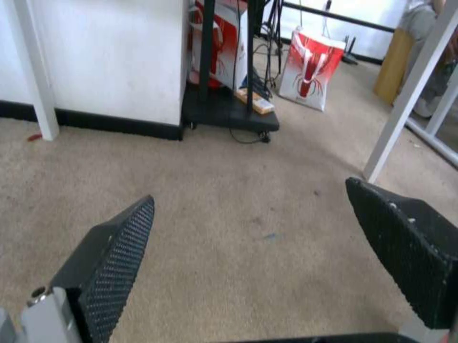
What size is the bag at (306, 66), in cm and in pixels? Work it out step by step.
Physical size ≈ 26.0 cm
Opposite edges: (287, 60), (331, 75)
Apparent size = √((331 − 287)² + (75 − 60)²) = 46 px
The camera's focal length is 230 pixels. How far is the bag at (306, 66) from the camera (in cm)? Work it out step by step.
Depth = focal length × physical size ÷ apparent size = 230 × 26.0 ÷ 46 = 130.0 cm
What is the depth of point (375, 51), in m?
2.891
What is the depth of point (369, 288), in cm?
60.5
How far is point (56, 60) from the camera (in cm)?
74.6
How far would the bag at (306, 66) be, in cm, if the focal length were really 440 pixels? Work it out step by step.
Depth = focal length × physical size ÷ apparent size = 440 × 26.0 ÷ 46 = 248.7 cm
